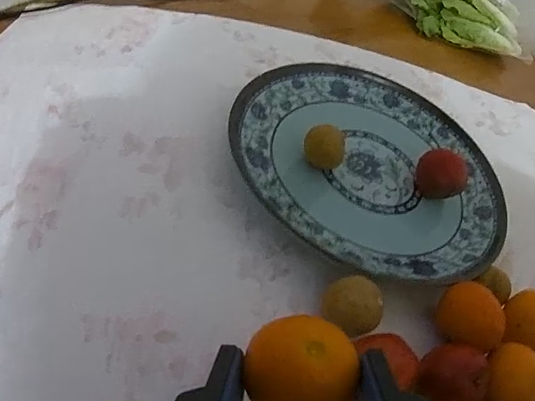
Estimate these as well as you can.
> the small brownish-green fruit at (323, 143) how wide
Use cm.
My estimate is 2.2 cm.
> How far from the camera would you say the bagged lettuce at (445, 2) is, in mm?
416 mm, roughly.
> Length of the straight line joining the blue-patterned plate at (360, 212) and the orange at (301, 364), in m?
The distance is about 0.124 m.
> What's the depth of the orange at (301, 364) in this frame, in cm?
Somewhere near 10.8 cm.
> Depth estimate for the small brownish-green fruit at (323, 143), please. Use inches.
It's roughly 8.2 in from the lens.
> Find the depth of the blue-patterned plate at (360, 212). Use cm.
The blue-patterned plate at (360, 212) sits about 21.5 cm away.
